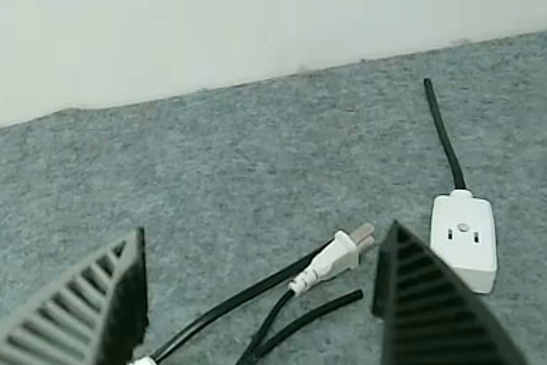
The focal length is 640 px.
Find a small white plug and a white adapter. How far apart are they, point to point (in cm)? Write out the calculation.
Small white plug: at (338, 256), depth ~ 31.9 cm
White adapter: at (464, 242), depth ~ 31.2 cm
Gap across the image ~ 6.0 cm
Depth gap = 31.9 - 31.2 = 0.7 cm
Distance = sqrt(gap across the image**2 + depth gap**2) = sqrt(6.0**2 + 0.7**2) = 6.0 cm
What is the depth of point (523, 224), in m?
0.340
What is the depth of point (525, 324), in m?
0.293
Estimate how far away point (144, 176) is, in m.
0.418
